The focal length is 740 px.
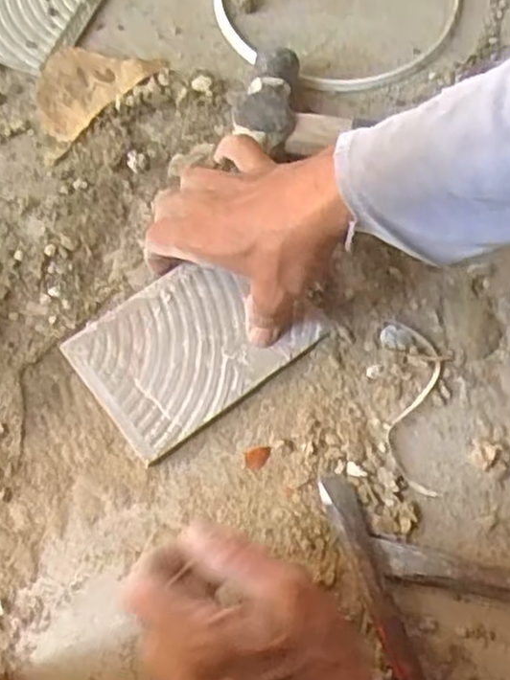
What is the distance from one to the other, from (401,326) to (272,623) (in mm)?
227

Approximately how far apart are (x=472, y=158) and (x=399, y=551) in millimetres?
223

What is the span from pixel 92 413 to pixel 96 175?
17.4 centimetres

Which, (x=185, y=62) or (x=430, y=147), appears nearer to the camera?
(x=430, y=147)

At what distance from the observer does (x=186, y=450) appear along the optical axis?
1.501 feet

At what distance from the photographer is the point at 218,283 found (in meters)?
0.489

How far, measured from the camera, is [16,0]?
564 millimetres

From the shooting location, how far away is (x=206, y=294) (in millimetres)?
488

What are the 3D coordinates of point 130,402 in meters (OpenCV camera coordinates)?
(-0.077, 0.039, 0.458)

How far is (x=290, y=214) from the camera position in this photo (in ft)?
1.269

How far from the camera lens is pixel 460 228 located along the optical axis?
0.382m

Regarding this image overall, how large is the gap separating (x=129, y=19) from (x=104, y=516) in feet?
1.237

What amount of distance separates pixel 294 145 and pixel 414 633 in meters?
0.319

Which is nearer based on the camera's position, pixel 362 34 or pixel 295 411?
pixel 295 411

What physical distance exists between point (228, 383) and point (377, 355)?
98 mm

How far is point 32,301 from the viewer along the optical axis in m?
0.490

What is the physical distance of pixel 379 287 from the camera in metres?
0.504

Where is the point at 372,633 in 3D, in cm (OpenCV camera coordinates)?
(6.7, 16.8, 42.0)

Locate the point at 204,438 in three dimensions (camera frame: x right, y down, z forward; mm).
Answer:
(-32, 62, 461)

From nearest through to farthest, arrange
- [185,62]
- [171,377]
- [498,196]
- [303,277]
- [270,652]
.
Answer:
[270,652], [498,196], [303,277], [171,377], [185,62]

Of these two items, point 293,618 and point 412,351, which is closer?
point 293,618

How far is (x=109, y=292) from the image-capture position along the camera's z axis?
0.493 meters

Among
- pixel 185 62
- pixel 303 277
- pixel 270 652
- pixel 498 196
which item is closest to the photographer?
pixel 270 652
